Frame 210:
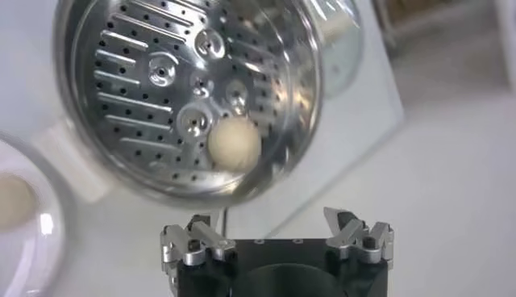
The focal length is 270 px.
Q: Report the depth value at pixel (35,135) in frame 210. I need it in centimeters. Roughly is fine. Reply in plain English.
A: It's about 38 centimeters away.
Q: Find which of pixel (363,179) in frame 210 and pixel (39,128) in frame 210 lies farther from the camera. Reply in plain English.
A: Looks like pixel (363,179) in frame 210.
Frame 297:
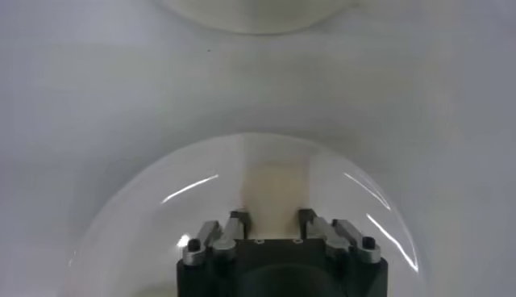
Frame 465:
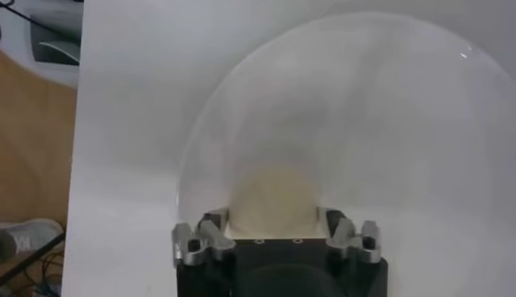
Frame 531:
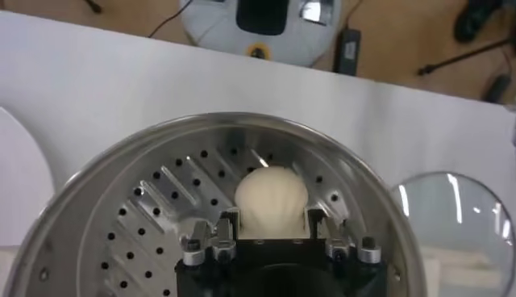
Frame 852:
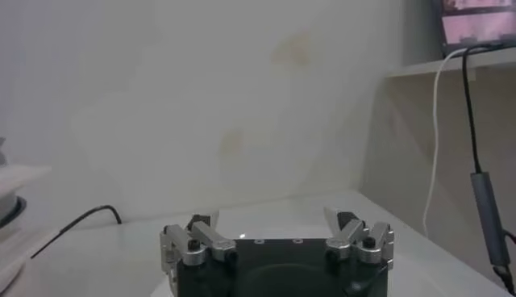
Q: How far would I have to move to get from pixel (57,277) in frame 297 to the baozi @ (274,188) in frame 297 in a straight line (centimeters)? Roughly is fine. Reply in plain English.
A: Somewhere around 20 centimeters.
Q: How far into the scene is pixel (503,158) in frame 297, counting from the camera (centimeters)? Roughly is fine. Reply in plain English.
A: 27 centimeters from the camera.
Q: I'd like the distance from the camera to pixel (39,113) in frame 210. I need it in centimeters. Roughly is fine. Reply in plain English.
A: I'd estimate 38 centimeters.
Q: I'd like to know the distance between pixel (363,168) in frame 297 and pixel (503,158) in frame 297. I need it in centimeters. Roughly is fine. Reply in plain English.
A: Close to 16 centimeters.
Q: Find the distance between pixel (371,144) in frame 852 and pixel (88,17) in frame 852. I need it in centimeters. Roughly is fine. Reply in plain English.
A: I get 64 centimeters.
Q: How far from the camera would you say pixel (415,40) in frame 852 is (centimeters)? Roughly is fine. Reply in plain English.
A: About 58 centimeters.
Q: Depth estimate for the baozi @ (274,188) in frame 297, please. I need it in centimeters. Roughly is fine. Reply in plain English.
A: Its depth is about 25 centimeters.
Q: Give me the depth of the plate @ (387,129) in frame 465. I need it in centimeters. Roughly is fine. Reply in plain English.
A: It's about 23 centimeters away.
